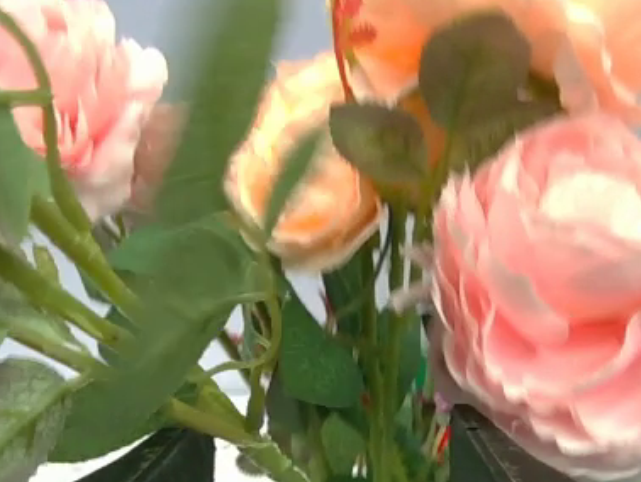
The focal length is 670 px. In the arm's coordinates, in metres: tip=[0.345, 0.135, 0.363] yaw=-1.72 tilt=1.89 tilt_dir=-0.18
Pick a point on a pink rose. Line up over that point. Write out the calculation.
Pink rose: at (105, 80)
Where the gripper would land: below the image
Offset right in the image ≈ -0.056 m
Offset up in the image ≈ 0.076 m
Image right, in the arm's axes = (cos(yaw), sin(yaw)) = (cos(-1.72), sin(-1.72)) = (-0.149, -0.989)
Image up, in the arm's axes = (-sin(yaw), cos(yaw)) = (0.989, -0.149)
Move = offset right × image right + offset up × image up = -0.056 × (-0.149, -0.989) + 0.076 × (0.989, -0.149) = (0.084, 0.044) m
Goal = tip + move = (0.345, 0.135) + (0.084, 0.044) = (0.429, 0.179) m
Distance to move = √(0.084² + 0.044²) = 0.095 m
Lined up to begin with (within 0.02 m)? 0.095 ≥ 0.02, so no
